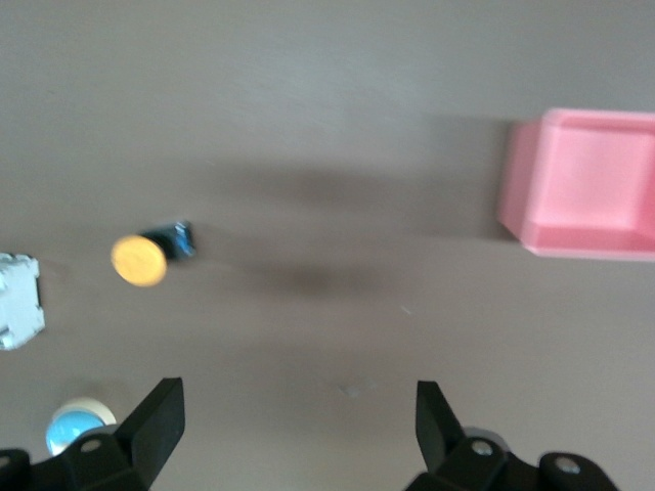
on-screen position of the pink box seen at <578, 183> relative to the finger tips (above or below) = above
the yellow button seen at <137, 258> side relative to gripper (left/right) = left
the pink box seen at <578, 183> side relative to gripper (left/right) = right
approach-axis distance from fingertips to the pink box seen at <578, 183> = 21.6 cm
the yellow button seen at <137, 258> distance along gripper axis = 14.4 cm
